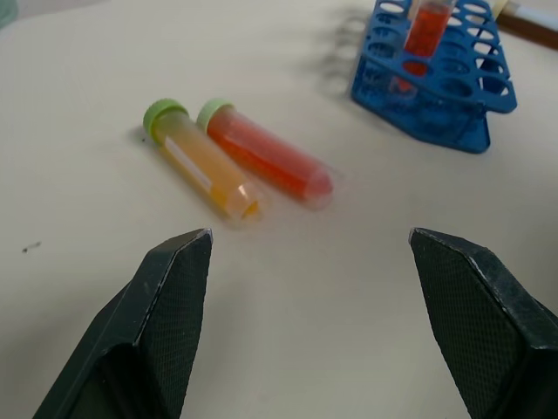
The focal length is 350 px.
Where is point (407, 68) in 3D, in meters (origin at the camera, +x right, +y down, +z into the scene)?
(0.110, -0.121, 0.287)

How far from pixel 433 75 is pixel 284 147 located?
0.479ft

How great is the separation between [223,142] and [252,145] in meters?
0.02

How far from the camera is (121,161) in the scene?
233 millimetres

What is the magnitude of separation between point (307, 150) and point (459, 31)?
20.5cm

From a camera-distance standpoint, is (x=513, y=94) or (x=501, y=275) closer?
(x=501, y=275)

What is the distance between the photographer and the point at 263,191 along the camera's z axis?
0.745 ft

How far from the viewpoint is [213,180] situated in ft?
0.69

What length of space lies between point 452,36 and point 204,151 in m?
0.26

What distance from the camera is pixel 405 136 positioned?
28.5 centimetres

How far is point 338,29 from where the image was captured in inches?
15.52

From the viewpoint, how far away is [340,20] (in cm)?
40.9

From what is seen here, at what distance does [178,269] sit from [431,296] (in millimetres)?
66

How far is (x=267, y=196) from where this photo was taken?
0.23m

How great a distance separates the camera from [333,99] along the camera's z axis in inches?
12.14

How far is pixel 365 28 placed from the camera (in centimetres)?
40.2

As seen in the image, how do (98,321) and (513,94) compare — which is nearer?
(98,321)

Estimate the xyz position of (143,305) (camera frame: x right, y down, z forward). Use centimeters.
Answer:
(-2.4, 1.7, 6.1)

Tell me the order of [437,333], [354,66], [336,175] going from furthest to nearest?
1. [354,66]
2. [336,175]
3. [437,333]

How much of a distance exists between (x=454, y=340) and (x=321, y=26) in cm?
40.2

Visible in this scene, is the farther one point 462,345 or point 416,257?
point 416,257

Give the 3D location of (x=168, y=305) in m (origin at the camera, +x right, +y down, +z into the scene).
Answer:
(-0.021, 0.019, 0.067)

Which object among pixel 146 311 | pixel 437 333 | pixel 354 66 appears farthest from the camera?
pixel 354 66
